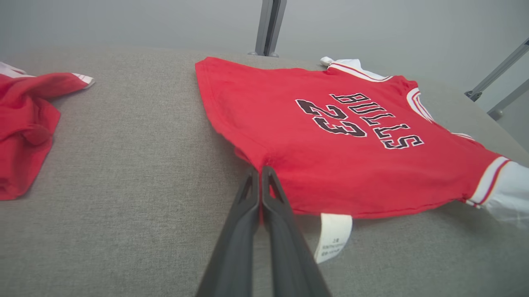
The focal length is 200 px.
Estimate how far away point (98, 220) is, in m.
0.181
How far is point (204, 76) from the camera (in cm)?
30.6
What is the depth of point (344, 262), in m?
0.206
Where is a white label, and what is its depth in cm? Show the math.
Pixel: (337, 223)
Edge pixels: (330, 258), (337, 214)
Apparent size = sqrt((337 - 330)^2 + (258 - 214)^2) = 45 px
Real size ≈ 3.0 cm
Depth = focal length * real size / apparent size = 200 * 3.0 / 45 = 13.3 cm
